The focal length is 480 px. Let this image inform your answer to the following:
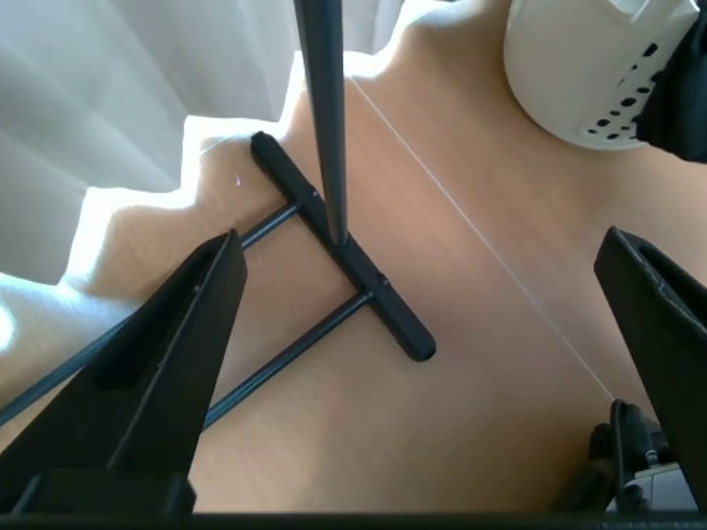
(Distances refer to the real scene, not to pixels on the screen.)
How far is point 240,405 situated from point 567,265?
0.518m

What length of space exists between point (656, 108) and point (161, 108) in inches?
23.29

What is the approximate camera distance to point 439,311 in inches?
27.59

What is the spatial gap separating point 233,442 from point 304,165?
0.408m

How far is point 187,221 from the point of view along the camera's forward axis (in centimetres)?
72.7

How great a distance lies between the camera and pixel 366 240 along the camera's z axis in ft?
2.370

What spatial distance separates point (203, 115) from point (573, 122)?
53.7 centimetres

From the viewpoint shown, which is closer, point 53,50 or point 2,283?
point 53,50

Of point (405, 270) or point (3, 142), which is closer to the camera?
point (3, 142)

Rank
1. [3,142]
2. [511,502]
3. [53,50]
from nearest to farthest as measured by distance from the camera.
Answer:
1. [53,50]
2. [3,142]
3. [511,502]

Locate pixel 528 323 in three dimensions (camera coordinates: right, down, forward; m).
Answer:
(0.257, 0.086, 0.698)

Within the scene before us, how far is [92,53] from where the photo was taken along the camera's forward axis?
468 mm

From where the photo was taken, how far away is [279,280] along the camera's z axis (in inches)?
27.91

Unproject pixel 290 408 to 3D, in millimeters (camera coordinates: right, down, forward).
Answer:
(-85, 197, 671)

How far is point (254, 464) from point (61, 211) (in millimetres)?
411

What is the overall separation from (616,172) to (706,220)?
163mm

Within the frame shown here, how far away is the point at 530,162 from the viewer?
2.472ft

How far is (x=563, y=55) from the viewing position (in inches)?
23.60

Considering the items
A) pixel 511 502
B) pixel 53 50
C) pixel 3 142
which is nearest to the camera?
pixel 53 50

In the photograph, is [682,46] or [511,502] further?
[511,502]

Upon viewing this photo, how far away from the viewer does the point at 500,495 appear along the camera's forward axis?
64.8 cm

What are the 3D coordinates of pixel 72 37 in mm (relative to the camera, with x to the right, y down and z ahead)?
(-244, -199, 439)

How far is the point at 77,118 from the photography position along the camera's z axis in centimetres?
48.6
